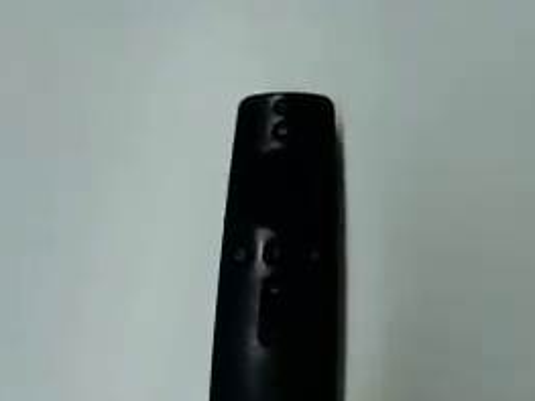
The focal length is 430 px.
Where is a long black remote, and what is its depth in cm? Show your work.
Location: (279, 316)
Edge pixels: (217, 310), (343, 318)
Size in the image = √((343 − 217)² + (318 − 310)²) = 126 px
Actual size ≈ 3.7 cm
Depth = focal length × actual size / size in the image = 430 × 3.7 / 126 = 12.6 cm
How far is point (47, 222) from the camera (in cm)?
15.8
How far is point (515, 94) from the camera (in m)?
0.173
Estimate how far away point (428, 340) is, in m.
0.138
